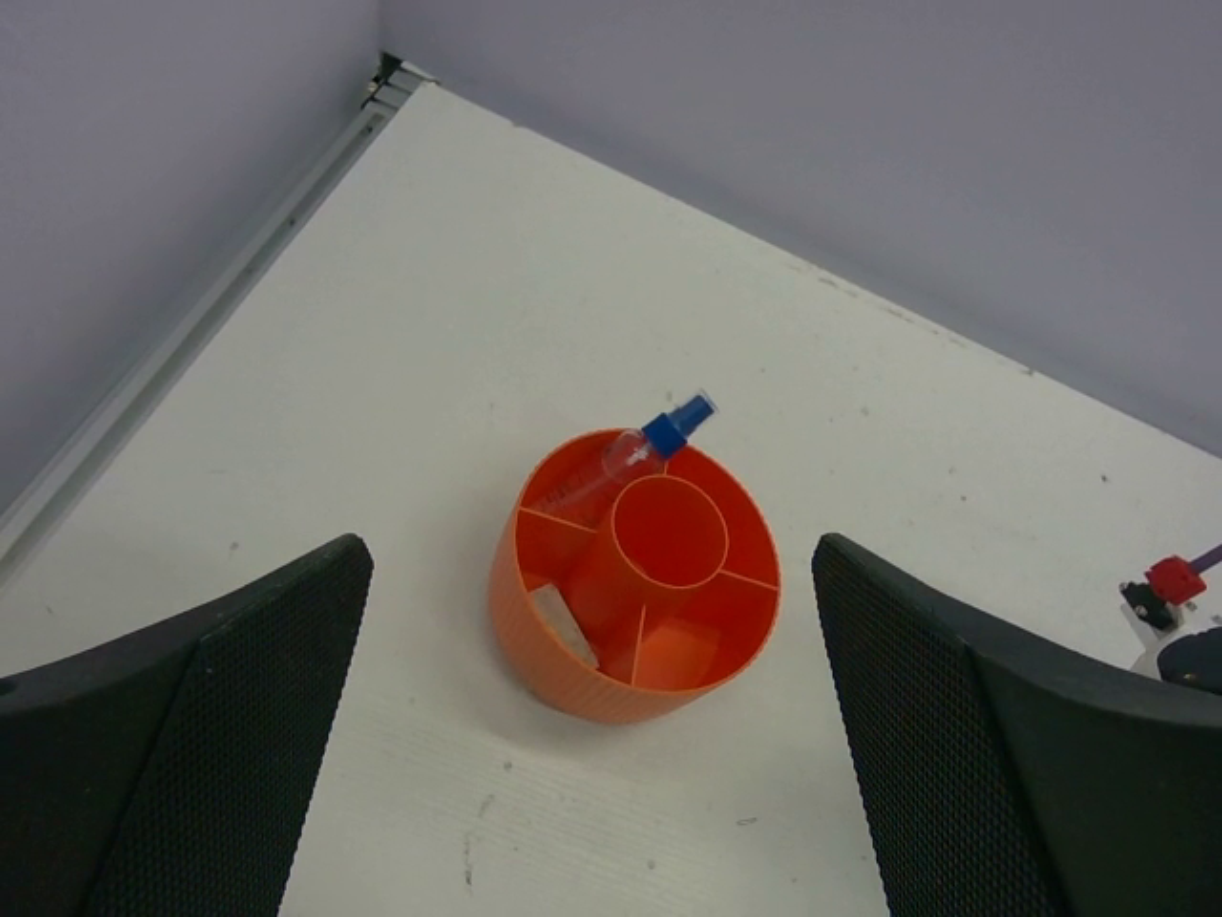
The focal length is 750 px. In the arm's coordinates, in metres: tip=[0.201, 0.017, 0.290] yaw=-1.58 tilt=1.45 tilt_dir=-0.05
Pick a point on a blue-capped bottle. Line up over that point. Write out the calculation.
Blue-capped bottle: pixel (659, 434)
Going straight down, the gripper lands at: (423, 819)
Offset right in the picture ≈ 0.088 m
Offset up in the picture ≈ 0.178 m
Picture right, in the arm's axes = (cos(yaw), sin(yaw)) = (cos(-1.58), sin(-1.58)) = (-0.009, -1.000)
Picture up, in the arm's axes = (-sin(yaw), cos(yaw)) = (1.000, -0.009)
Move = offset right × picture right + offset up × picture up = 0.088 × (-0.009, -1.000) + 0.178 × (1.000, -0.009) = (0.177, -0.090) m
Goal = tip + move = (0.201, 0.017) + (0.177, -0.090) = (0.378, -0.073) m
Distance to move = √(0.177² + (-0.090)²) = 0.199 m
Lined up before the move (within 0.02 m)? 0.199 ≥ 0.02, so no
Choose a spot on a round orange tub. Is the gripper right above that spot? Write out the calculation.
Round orange tub: pixel (573, 658)
Going straight down, the gripper lands at: (423, 819)
Offset right in the picture ≈ 0.052 m
Offset up in the picture ≈ 0.059 m
Picture right, in the arm's axes = (cos(yaw), sin(yaw)) = (cos(-1.58), sin(-1.58)) = (-0.009, -1.000)
Picture up, in the arm's axes = (-sin(yaw), cos(yaw)) = (1.000, -0.009)
Move = offset right × picture right + offset up × picture up = 0.052 × (-0.009, -1.000) + 0.059 × (1.000, -0.009) = (0.059, -0.053) m
Goal = tip + move = (0.201, 0.017) + (0.059, -0.053) = (0.260, -0.036) m
Distance to move = √(0.059² + (-0.053)²) = 0.079 m
Lined up (within 0.02 m)? 0.079 ≥ 0.02, so no
